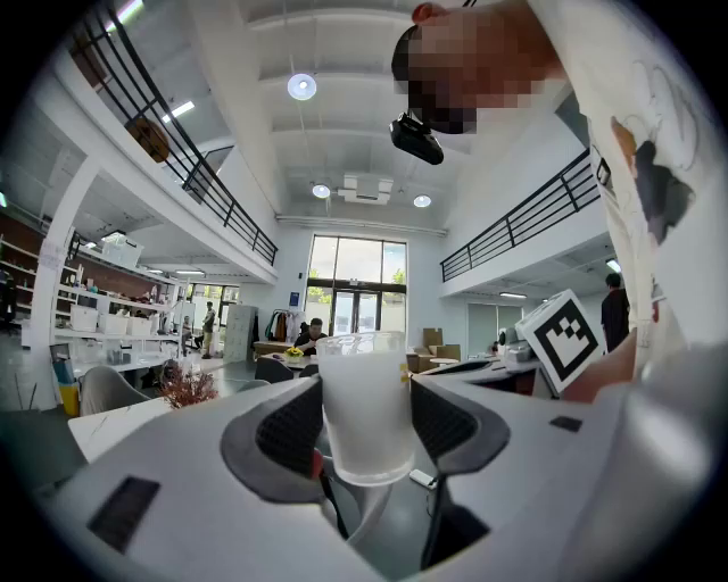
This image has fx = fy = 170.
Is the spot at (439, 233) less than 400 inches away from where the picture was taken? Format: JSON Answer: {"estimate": true}
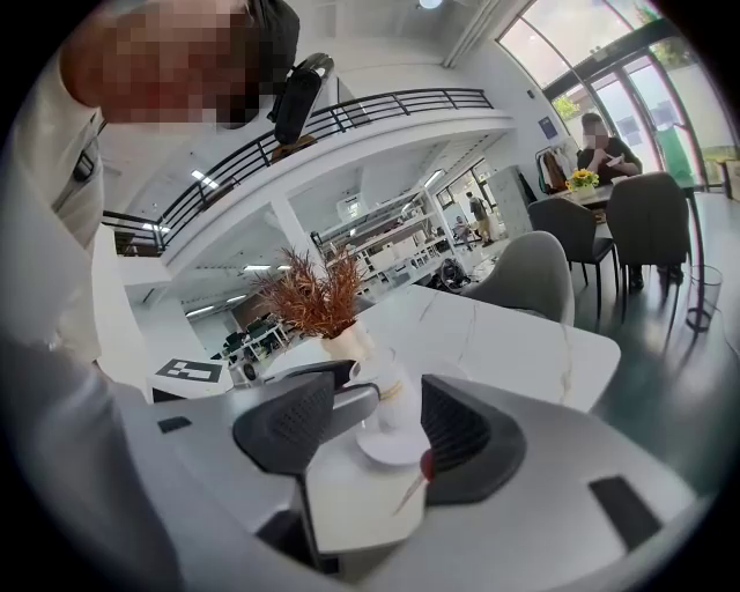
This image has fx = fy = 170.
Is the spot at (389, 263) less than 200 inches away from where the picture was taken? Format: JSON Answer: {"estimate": true}
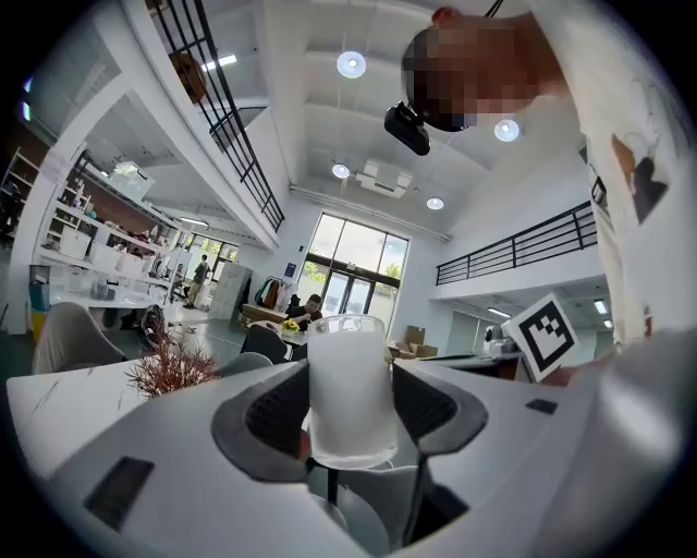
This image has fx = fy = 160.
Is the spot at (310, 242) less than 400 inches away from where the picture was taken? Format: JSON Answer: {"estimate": true}
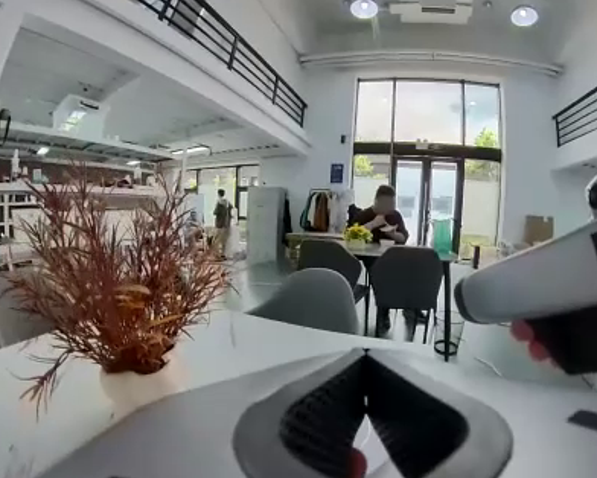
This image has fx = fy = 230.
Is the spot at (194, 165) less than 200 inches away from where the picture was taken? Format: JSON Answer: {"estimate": false}
